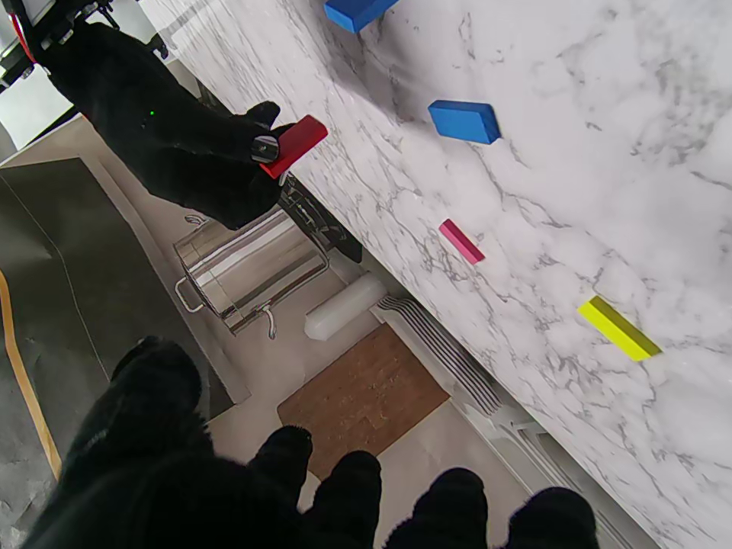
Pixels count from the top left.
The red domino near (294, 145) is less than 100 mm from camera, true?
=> no
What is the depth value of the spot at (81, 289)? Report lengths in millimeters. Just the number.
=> 791
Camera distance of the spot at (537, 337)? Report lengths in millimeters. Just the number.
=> 388
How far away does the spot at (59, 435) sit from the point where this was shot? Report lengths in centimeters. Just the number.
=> 66.2
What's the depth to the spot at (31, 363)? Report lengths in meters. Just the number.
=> 0.719
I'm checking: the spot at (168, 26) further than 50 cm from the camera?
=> yes
